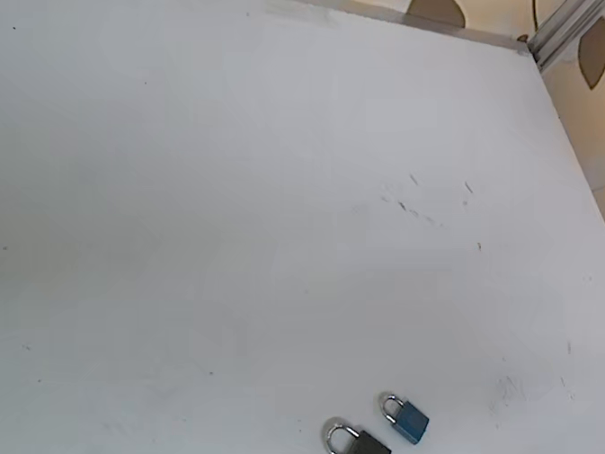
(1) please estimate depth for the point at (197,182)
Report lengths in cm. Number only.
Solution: 51.5
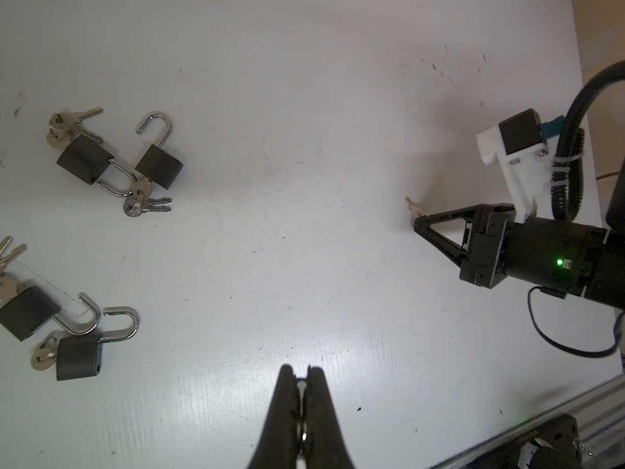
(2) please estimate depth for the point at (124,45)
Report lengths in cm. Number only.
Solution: 24.9
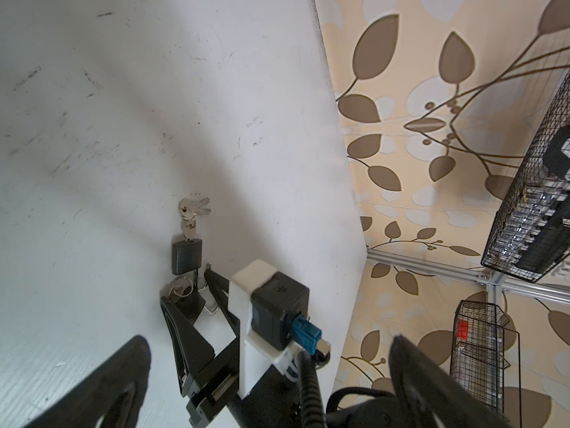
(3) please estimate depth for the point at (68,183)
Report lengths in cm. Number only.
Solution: 15.4
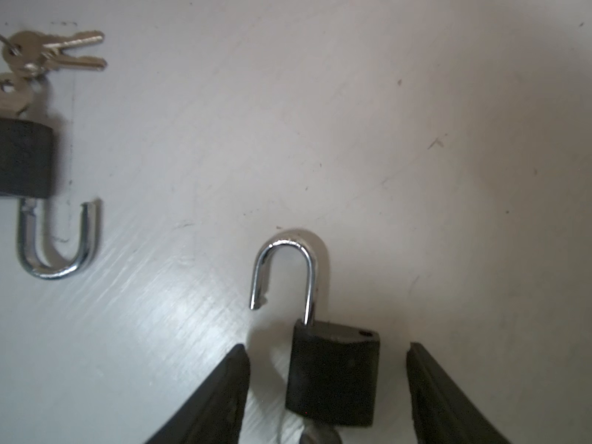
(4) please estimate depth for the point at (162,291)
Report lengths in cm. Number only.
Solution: 11.0
